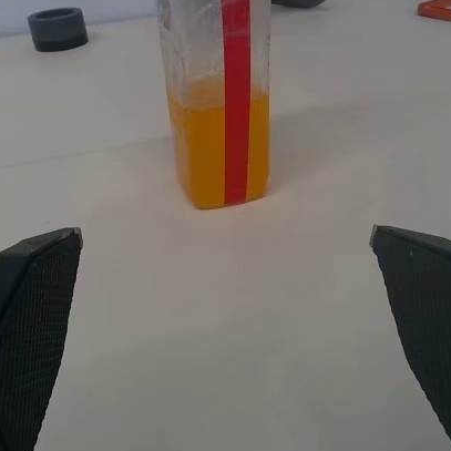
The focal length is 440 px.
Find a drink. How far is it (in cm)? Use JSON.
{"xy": [222, 150], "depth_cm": 20.4}
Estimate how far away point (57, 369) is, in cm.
8.4
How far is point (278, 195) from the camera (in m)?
0.228
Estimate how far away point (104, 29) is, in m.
0.543
